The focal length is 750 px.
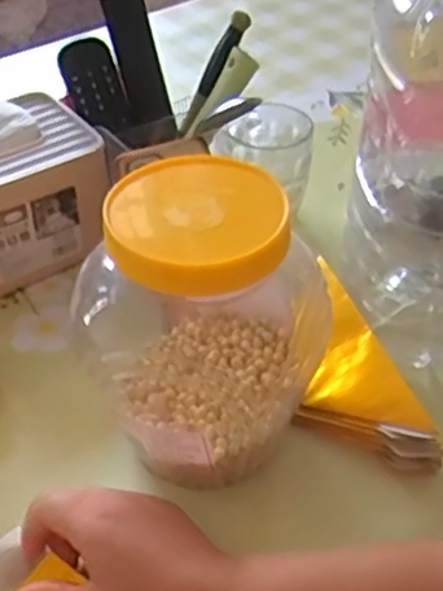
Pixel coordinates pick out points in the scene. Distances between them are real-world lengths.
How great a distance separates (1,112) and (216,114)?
180 mm

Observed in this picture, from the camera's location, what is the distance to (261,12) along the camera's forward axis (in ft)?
3.537

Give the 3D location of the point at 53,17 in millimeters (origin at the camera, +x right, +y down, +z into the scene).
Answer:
(-300, -492, 1431)

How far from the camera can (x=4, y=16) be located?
4.526 feet

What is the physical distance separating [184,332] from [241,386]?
79 millimetres

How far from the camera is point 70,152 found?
2.032 feet

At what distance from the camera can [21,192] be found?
592 millimetres

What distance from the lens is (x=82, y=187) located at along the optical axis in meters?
0.621

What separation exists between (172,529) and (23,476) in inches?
5.61

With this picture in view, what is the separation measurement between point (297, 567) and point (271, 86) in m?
0.699

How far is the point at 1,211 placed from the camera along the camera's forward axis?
587 millimetres

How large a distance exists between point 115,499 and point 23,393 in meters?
0.174

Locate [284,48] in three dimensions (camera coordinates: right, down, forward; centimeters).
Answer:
(8.1, -30.9, 99.4)

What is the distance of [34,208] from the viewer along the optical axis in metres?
0.603

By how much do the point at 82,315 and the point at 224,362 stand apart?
0.354 ft

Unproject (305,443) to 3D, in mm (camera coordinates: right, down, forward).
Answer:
(58, 103, 506)

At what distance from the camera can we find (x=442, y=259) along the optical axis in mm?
640

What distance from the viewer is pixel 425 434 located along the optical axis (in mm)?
469
